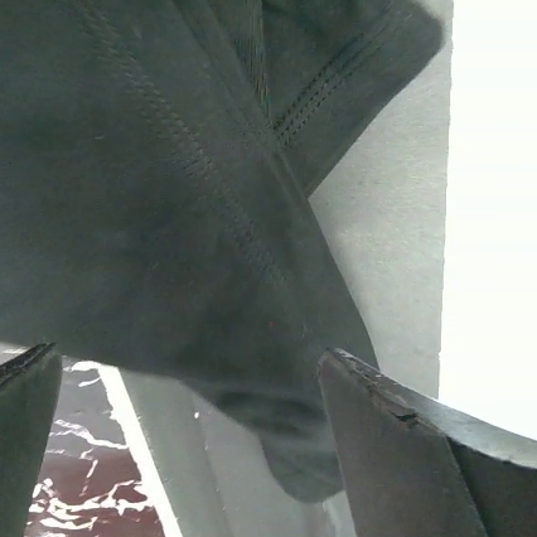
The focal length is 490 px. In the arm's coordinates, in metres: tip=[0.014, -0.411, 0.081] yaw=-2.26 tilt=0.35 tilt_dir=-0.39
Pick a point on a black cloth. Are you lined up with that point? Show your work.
Black cloth: at (75, 168)
Where the gripper would land: (204, 283)
Offset right in the picture ≈ -0.047 m
Offset up in the picture ≈ 0.043 m
Picture right, in the arm's axes = (cos(yaw), sin(yaw)) = (cos(-2.26), sin(-2.26)) = (-0.636, -0.772)
Picture up, in the arm's axes = (-sin(yaw), cos(yaw)) = (0.772, -0.636)
Move = offset right × picture right + offset up × picture up = -0.047 × (-0.636, -0.772) + 0.043 × (0.772, -0.636) = (0.063, 0.009) m
Goal = tip + move = (0.014, -0.411) + (0.063, 0.009) = (0.077, -0.402) m
Distance to move = √(0.063² + 0.009²) = 0.064 m
Lined up (within 0.02 m)? 0.064 ≥ 0.02, so no
